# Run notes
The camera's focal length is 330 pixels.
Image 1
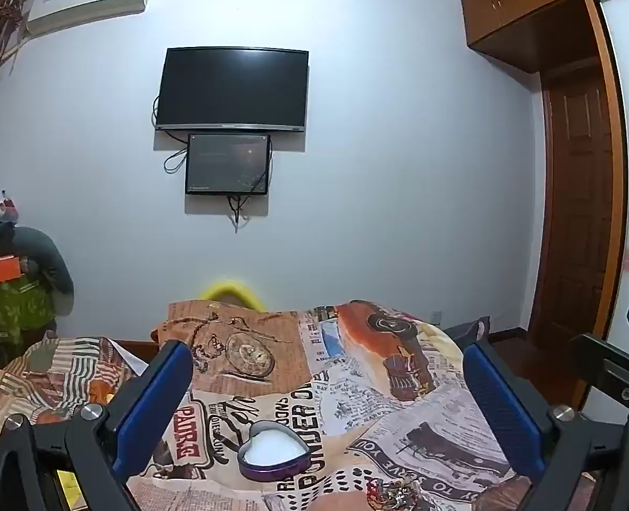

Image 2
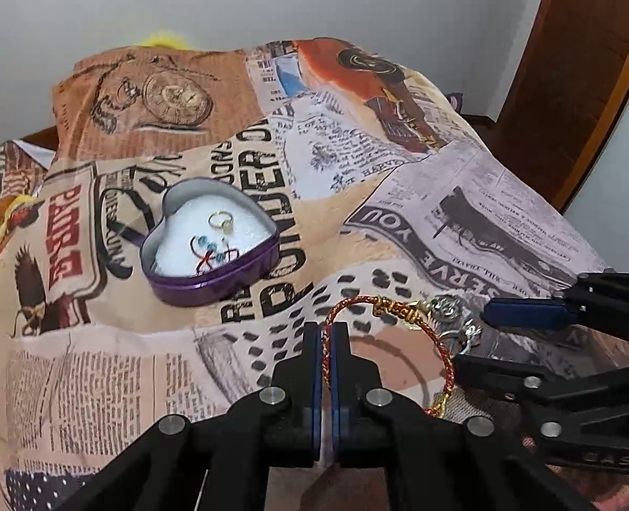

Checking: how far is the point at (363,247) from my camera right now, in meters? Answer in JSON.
{"estimate_m": 0.22}
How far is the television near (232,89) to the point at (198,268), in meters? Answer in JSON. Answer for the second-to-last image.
{"estimate_m": 0.90}
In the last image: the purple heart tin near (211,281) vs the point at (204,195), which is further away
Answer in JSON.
{"estimate": "point at (204,195)"}
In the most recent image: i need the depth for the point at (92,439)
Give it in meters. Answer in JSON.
{"estimate_m": 0.13}
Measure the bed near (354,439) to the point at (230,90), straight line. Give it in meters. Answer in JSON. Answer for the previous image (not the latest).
{"estimate_m": 1.51}
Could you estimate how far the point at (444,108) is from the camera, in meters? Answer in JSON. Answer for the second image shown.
{"estimate_m": 0.58}
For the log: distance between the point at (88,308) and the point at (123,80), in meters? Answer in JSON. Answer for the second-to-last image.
{"estimate_m": 1.24}
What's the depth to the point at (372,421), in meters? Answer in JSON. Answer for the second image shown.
{"estimate_m": 0.07}
